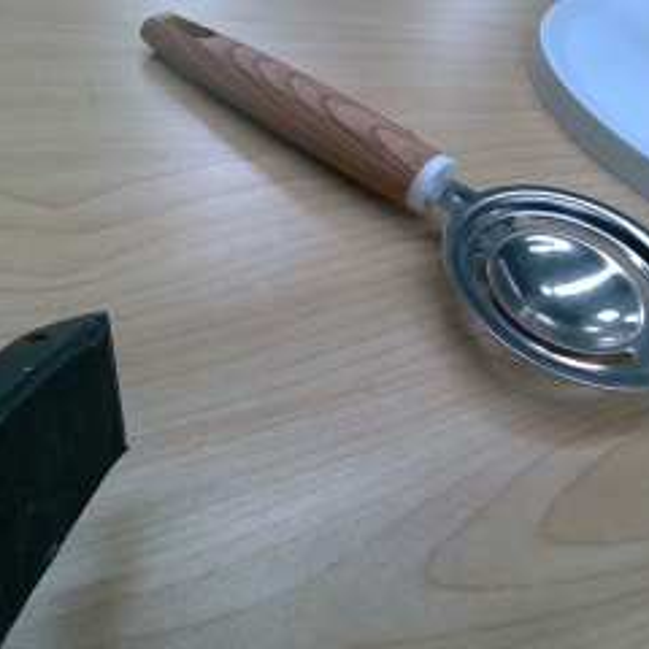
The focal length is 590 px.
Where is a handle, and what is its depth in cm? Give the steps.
Location: (315, 114)
Endpoints: (279, 131), (310, 80)
Size in the image = √((310 - 279)² + (131 - 80)²) = 60 px
Real size ≈ 1.8 cm
Depth = focal length × real size / size in the image = 590 × 1.8 / 60 = 17.7 cm
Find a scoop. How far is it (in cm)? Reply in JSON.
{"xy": [582, 290], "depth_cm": 15.4}
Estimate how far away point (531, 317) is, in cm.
14.7
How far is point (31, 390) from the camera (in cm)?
6.7
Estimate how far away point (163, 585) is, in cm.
10.1
